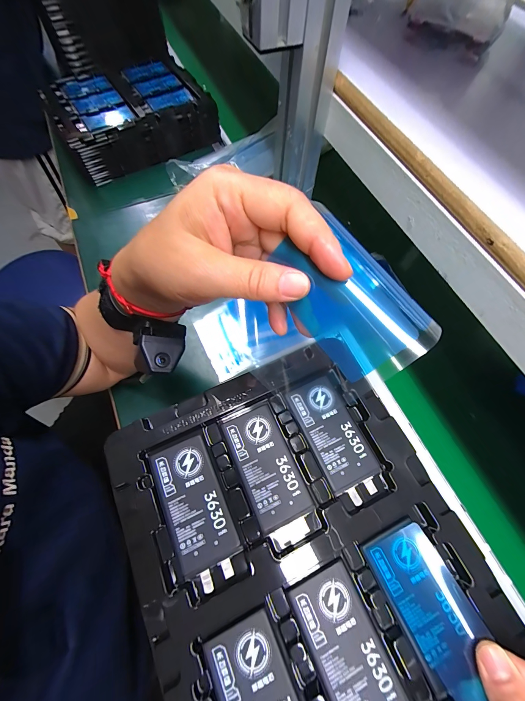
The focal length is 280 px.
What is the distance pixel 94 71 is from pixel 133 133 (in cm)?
23.1

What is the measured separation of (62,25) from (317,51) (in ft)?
1.822

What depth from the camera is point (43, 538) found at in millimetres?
197

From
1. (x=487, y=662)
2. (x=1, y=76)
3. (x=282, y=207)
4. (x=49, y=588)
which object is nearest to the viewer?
(x=282, y=207)

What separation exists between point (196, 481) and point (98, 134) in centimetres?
56.3

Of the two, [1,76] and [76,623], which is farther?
[1,76]

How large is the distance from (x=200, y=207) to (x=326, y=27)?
0.755 feet

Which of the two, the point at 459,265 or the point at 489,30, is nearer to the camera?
the point at 459,265

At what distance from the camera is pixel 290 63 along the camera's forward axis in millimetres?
254

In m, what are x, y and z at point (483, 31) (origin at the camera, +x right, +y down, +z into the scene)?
(0.214, -0.309, 0.273)

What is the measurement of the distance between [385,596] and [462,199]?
27.8cm

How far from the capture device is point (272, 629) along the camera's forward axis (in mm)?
179

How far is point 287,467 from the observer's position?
0.711 feet

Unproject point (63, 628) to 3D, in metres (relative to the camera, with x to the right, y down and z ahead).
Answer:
(-0.134, 0.187, 0.189)

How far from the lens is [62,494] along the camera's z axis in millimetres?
225

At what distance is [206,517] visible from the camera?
0.664 feet

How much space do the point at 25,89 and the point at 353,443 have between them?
840mm

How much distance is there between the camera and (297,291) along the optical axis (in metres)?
0.142

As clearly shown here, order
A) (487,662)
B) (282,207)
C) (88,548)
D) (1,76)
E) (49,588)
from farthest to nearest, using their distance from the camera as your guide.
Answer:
(1,76) → (88,548) → (49,588) → (487,662) → (282,207)

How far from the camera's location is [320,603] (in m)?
0.183

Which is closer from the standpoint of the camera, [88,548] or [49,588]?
[49,588]

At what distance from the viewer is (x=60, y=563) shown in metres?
0.203

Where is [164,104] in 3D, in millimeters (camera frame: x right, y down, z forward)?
(-180, -448, 514)
